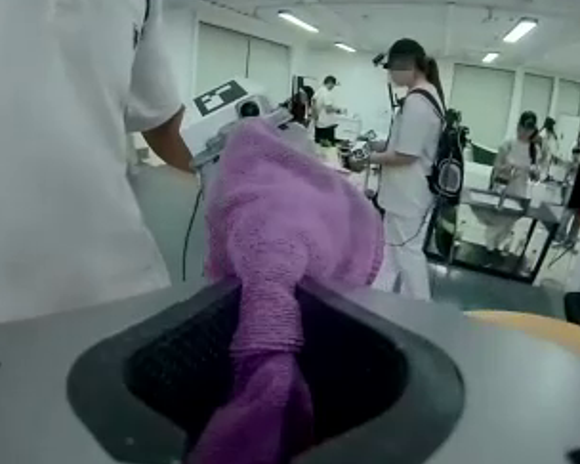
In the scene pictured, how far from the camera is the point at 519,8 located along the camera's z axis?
207.9 cm

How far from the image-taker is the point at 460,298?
1.956 metres

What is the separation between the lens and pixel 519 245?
2281mm

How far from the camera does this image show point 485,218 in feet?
6.850

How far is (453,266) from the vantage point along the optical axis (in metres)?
2.265
